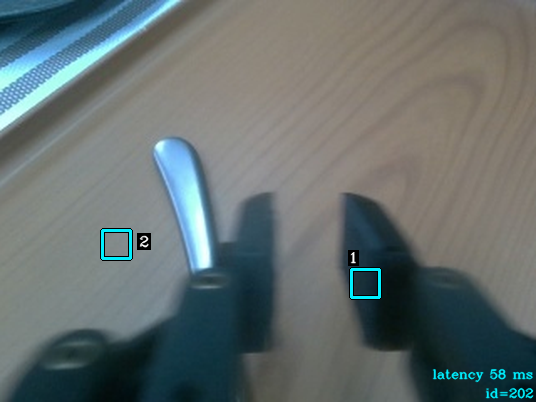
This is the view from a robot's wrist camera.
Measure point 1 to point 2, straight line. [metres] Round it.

0.10

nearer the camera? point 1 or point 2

point 1

